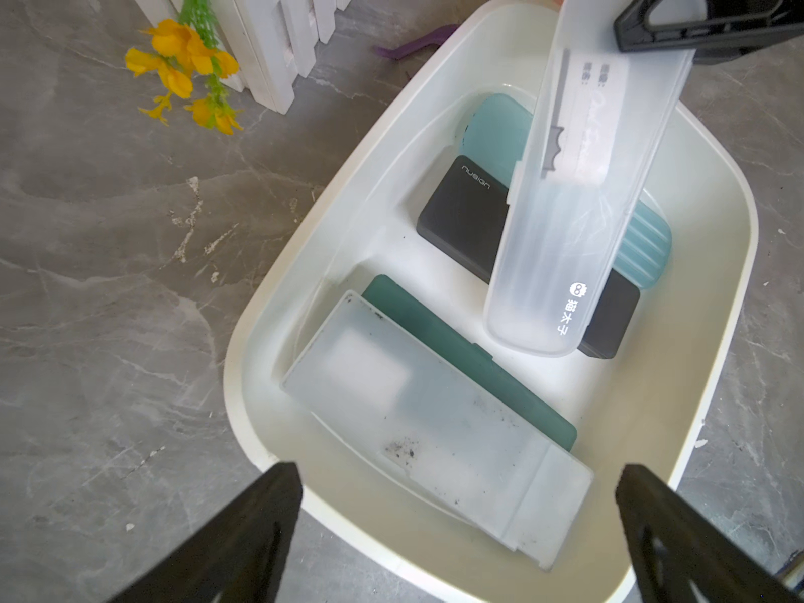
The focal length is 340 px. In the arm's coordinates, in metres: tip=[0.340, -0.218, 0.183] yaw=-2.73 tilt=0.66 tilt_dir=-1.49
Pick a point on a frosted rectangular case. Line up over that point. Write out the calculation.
Frosted rectangular case: at (405, 409)
Going straight down, the gripper lands at: (405, 408)
Error right in the image ~ 0.000 m
Error up in the image ~ -0.001 m
Image right, in the arm's axes = (cos(yaw), sin(yaw)) = (cos(-2.73), sin(-2.73)) = (-0.916, -0.400)
Image up, in the arm's axes = (-sin(yaw), cos(yaw)) = (0.400, -0.916)
Move = error right * image right + error up * image up = 0.000 * (-0.916, -0.400) + (-0.001) * (0.400, -0.916) = (0.000, 0.001) m
New position = tip + move = (0.340, -0.218) + (0.000, 0.001) = (0.340, -0.217) m
Distance to move = sqrt(0.000**2 + 0.001**2) = 0.001 m
Lined up before moving (within 0.02 m)? 0.001 < 0.02, so yes
